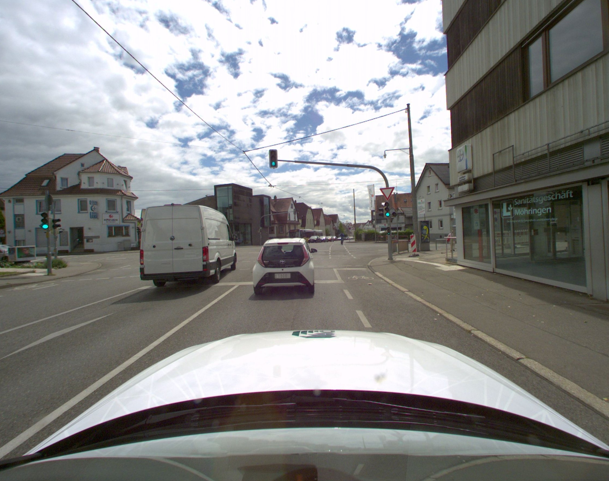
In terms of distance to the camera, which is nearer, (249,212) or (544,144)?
(544,144)

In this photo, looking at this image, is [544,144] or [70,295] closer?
[544,144]

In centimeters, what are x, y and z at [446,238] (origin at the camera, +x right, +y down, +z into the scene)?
(602, -10, 1095)

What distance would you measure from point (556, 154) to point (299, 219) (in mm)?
69023

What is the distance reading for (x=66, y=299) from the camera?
24.8 feet

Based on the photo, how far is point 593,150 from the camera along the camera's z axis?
4.86m

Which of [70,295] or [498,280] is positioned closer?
[498,280]

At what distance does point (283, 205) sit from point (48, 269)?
49486mm

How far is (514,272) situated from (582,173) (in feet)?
10.7

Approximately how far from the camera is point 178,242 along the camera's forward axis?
297 inches

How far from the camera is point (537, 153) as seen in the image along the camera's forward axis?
6067 mm

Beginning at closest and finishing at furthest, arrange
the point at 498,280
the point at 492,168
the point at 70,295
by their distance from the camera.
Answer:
the point at 498,280
the point at 492,168
the point at 70,295

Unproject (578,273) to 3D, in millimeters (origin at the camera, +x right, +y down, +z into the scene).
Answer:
(5817, 688, 5463)

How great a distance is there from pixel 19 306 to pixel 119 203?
33.5 meters

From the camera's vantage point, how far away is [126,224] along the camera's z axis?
3577 cm

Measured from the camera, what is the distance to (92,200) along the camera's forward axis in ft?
110

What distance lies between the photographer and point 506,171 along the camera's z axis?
730 cm

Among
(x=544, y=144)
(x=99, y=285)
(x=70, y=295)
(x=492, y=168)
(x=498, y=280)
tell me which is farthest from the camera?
(x=99, y=285)

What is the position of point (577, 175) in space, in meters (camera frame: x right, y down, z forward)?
(5.32, -1.25, 4.93)

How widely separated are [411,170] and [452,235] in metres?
12.1

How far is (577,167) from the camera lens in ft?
16.1

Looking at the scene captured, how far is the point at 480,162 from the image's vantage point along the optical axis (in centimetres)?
829

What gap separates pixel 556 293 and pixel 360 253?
50.2ft
